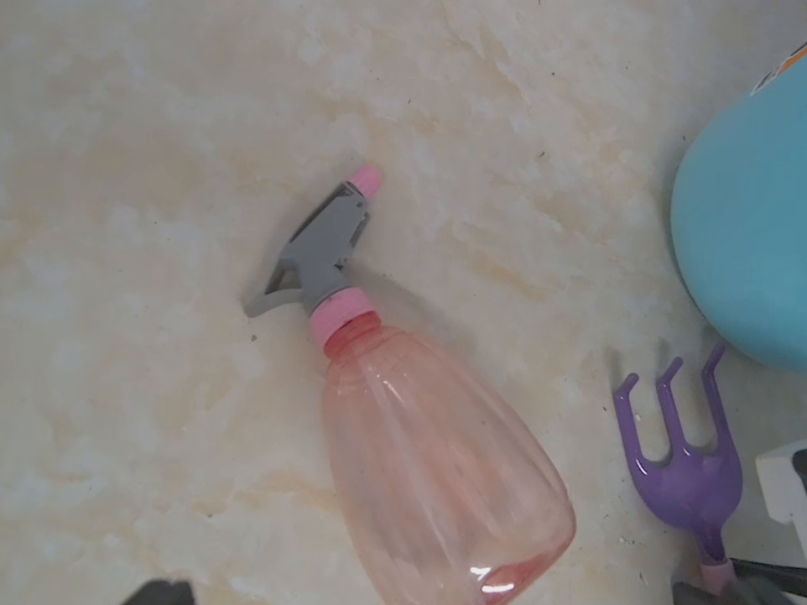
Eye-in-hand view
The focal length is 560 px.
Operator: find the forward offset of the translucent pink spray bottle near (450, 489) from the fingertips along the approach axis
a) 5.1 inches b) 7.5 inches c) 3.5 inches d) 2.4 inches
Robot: c
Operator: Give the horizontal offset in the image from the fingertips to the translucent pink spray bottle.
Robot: right: 0.2 inches
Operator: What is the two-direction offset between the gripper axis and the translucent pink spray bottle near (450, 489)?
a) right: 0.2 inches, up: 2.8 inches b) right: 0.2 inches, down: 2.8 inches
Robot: b
